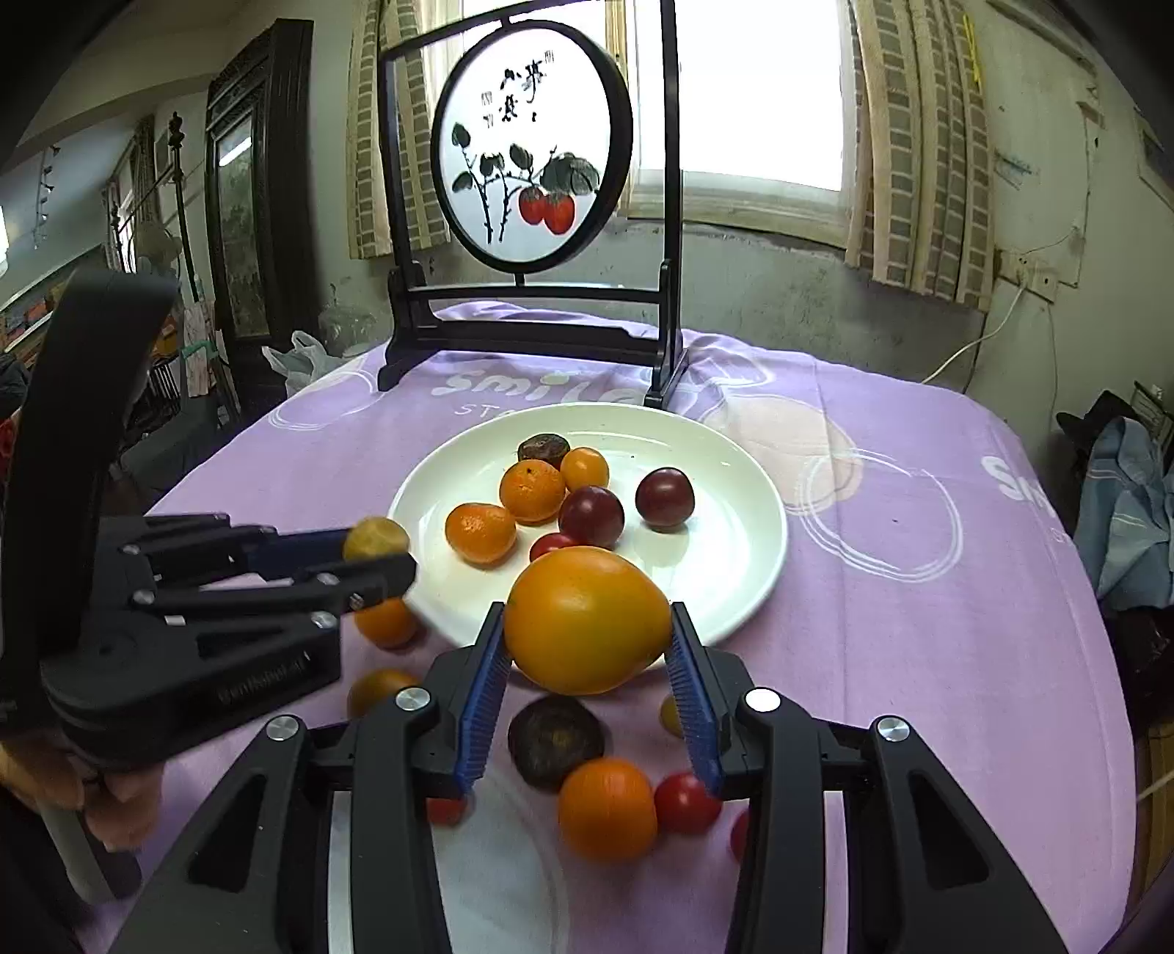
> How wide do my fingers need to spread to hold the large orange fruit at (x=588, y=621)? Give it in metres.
approximately 0.036 m
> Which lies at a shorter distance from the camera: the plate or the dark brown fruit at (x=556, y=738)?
the dark brown fruit
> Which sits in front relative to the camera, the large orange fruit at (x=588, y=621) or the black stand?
the large orange fruit
